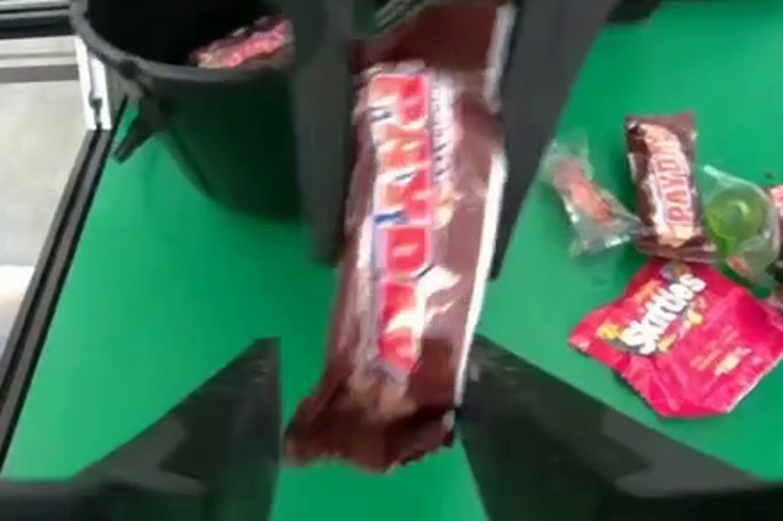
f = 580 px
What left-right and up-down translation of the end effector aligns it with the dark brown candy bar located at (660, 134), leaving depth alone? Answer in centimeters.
right 18.0 / up 1.5

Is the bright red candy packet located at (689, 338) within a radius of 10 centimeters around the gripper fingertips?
No

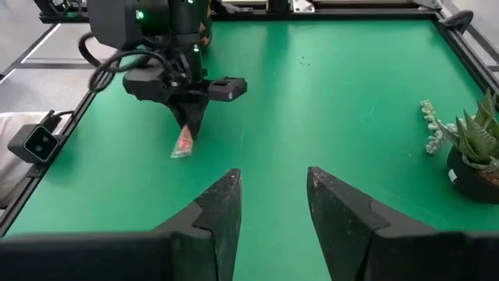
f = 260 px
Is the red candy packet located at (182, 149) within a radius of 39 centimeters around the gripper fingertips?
Yes

